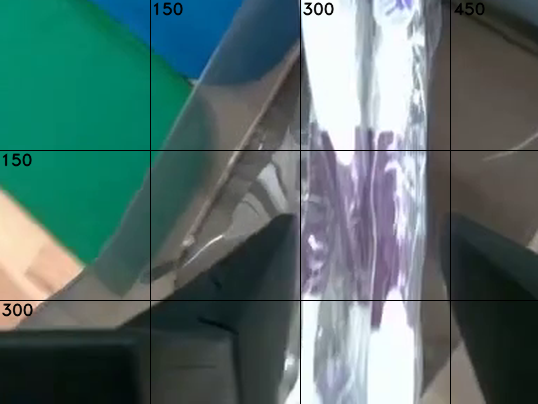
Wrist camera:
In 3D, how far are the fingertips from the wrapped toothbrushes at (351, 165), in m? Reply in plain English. 0.028 meters from the fingertips.
